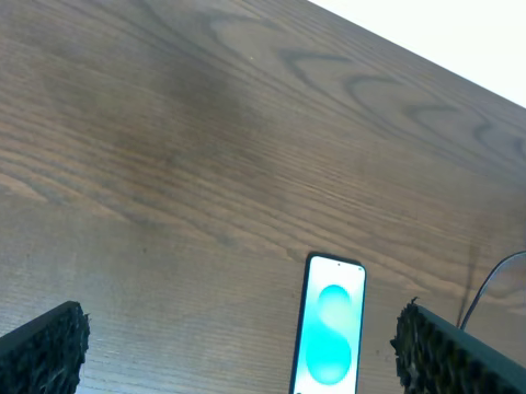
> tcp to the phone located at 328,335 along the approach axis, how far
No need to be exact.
For the fingertips to be even with the phone located at 328,335, the arm must advance 205 mm.
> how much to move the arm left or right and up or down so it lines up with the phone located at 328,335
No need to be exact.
To aim the arm at the phone located at 328,335, jog it 89 mm right and 227 mm down.
